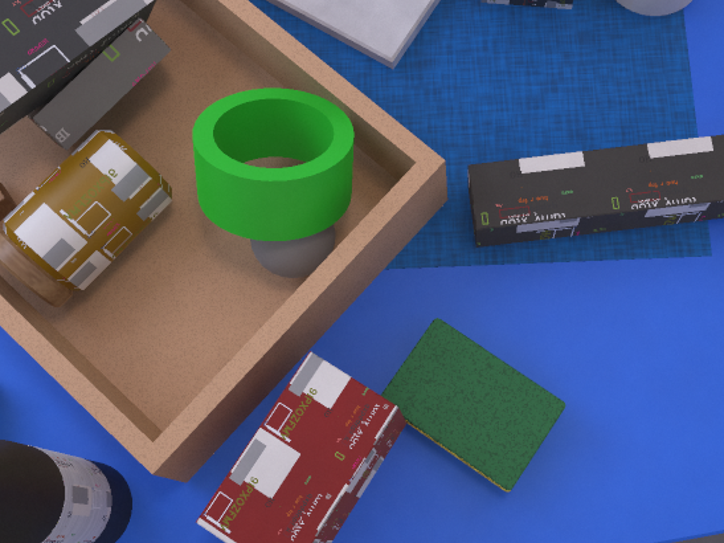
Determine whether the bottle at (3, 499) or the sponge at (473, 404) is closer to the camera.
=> The bottle.
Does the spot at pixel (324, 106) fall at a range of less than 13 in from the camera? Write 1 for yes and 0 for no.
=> 0
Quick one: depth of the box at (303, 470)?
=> 23.3 in.
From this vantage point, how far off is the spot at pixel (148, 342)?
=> 27.6 in.
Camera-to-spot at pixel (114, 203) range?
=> 26.2 in.
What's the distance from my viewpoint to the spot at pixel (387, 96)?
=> 29.0 in.
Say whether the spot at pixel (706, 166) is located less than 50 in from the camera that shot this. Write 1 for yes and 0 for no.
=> 1
